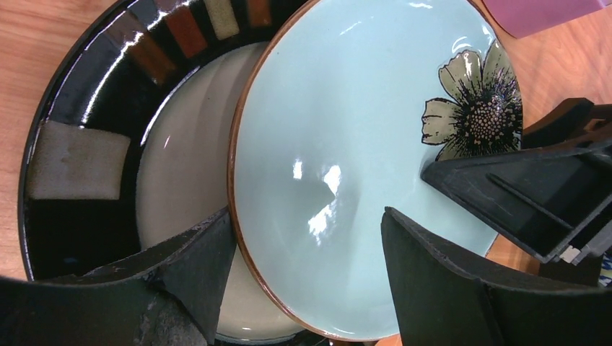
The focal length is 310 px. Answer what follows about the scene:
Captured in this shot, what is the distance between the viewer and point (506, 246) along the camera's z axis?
0.352 metres

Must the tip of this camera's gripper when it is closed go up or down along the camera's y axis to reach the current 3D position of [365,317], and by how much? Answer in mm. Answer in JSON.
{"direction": "down", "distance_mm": 62}

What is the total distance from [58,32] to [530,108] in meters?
0.410

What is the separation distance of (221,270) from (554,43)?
17.43 inches

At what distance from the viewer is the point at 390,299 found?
0.183m

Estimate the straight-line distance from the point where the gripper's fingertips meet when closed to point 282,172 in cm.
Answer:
2.3

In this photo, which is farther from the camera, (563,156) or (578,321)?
(563,156)

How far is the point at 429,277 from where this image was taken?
90 millimetres

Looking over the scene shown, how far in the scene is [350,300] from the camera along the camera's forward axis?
0.169 metres

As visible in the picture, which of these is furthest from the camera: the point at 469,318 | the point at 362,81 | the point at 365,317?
the point at 365,317

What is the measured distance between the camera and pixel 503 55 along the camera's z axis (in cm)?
18.2

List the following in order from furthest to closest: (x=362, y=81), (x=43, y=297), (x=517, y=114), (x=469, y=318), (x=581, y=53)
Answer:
1. (x=581, y=53)
2. (x=517, y=114)
3. (x=362, y=81)
4. (x=469, y=318)
5. (x=43, y=297)

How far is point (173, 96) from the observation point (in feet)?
0.420

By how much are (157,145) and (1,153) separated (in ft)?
0.169

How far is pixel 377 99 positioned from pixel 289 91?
0.166 feet

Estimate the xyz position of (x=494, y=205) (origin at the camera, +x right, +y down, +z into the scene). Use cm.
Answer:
(10.7, 1.7, 18.2)

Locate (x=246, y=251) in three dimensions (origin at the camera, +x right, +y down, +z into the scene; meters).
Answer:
(-0.028, 0.033, 0.136)

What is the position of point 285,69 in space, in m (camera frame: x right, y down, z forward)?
(-0.011, -0.045, 0.131)

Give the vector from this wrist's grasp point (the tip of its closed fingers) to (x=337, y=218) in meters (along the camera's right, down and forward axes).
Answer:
(0.015, 0.005, 0.014)

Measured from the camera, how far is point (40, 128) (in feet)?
0.319

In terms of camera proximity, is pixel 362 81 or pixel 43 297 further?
pixel 362 81

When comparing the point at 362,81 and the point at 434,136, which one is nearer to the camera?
the point at 362,81

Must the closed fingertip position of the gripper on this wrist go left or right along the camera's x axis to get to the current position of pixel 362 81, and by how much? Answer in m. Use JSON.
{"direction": "right", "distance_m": 0.026}

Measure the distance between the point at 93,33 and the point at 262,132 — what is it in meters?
0.066

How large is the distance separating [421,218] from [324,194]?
7.4 cm

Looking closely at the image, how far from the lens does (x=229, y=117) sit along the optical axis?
0.482ft

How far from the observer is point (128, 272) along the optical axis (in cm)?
7.1
